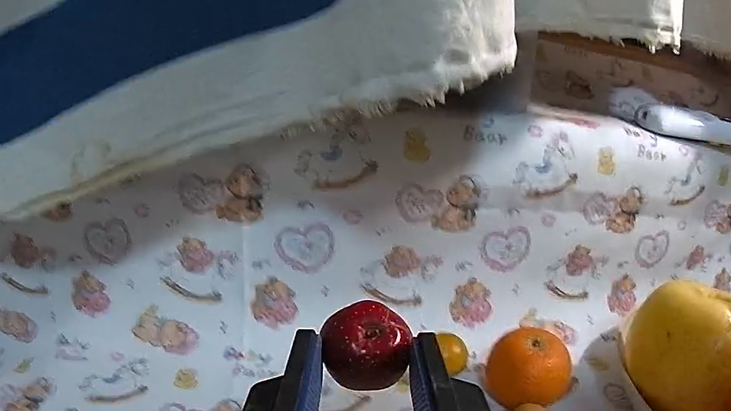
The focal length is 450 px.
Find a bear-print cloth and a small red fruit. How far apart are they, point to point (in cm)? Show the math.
Bear-print cloth: pixel (121, 319), depth ≈ 27.3 cm
Small red fruit: pixel (364, 339), depth ≈ 12.3 cm
Difference across the image ≈ 16.9 cm
Depth difference = 27.3 − 12.3 = 15.0 cm
Distance = √(difference across the image² + depth difference²) = √(16.9² + 15.0²) = 22.6 cm
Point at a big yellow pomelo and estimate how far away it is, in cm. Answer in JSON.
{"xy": [692, 339], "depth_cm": 17.4}
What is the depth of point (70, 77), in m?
0.178
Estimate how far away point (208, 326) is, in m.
0.280
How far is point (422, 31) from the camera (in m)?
0.144
